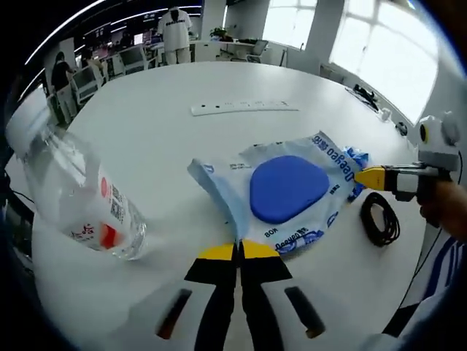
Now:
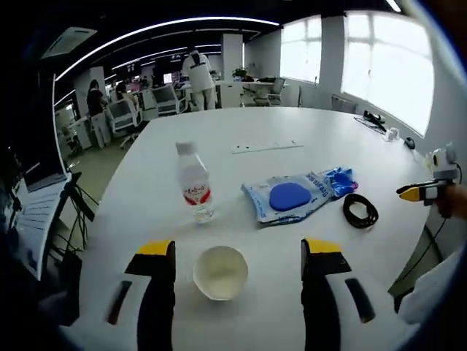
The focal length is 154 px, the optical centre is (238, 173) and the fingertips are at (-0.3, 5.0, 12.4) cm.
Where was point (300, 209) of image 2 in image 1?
[315, 214]
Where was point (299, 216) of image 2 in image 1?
[316, 231]
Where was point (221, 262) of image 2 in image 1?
out of view
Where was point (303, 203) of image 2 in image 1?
[316, 200]
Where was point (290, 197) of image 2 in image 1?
[288, 190]
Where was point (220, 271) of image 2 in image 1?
out of view
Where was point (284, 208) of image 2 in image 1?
[279, 215]
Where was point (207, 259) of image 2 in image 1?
out of view
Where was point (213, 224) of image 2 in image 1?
[151, 261]
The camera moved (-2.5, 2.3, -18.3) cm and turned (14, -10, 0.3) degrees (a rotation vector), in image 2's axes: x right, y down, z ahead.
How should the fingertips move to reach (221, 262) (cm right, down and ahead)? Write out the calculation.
Match in image 1: out of view, so can't triangulate
Estimated depth ≈ 18.0 cm
Right of the camera ≈ -2.2 cm
Down from the camera ≈ 11.7 cm
From the fingertips = (right, down, depth) − fingertips = (-2.2, 11.7, 18.0) − (-0.3, 5.0, 12.4) = (-1.9, 6.7, 5.6) cm
Between the fingers? no
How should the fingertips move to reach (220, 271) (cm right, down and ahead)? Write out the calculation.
Match in image 1: out of view, so can't triangulate
Estimated depth ≈ 18.3 cm
Right of the camera ≈ -2.5 cm
Down from the camera ≈ 13.6 cm
From the fingertips = (right, down, depth) − fingertips = (-2.5, 13.6, 18.3) − (-0.3, 5.0, 12.4) = (-2.2, 8.6, 5.9) cm
Between the fingers? no
